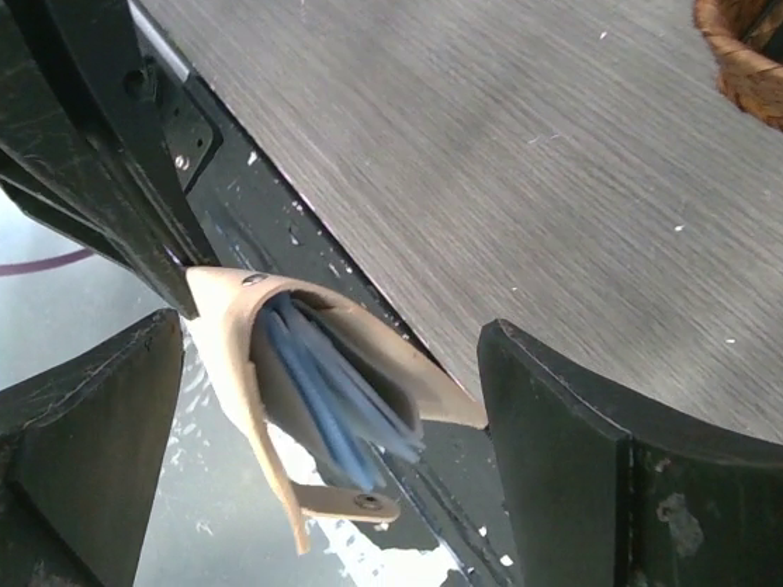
Q1. What's the remaining forward stroke to the beige card holder at (232,291)?
Options: 0.7 inches | 1.4 inches
A1. 0.7 inches

Q2. Do we move right or left to line up with the beige card holder at (232,291)?
Options: right | left
A2. left

